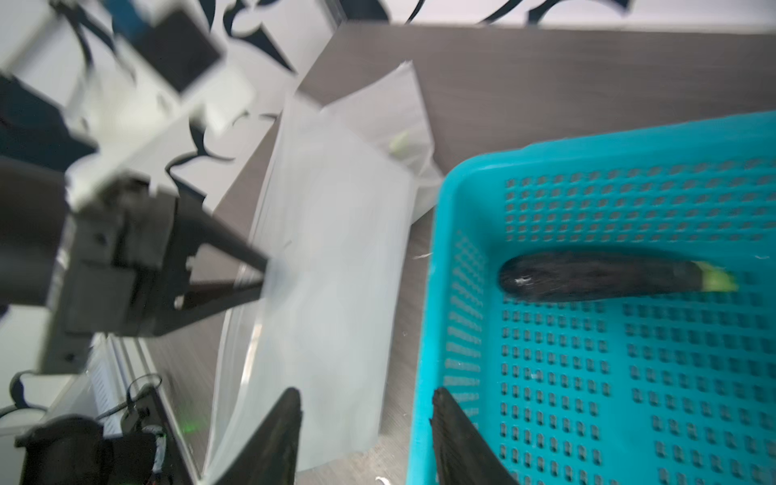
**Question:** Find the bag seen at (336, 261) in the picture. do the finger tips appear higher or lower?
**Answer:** lower

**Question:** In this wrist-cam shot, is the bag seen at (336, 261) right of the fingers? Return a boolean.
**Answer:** false

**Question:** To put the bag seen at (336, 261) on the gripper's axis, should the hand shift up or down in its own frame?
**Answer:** down

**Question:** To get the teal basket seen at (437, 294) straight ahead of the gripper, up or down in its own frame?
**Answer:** down

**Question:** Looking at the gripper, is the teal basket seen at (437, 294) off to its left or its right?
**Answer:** right

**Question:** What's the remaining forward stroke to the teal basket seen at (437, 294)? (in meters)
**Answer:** 0.091 m

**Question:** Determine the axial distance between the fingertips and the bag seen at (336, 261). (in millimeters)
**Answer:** 126 mm

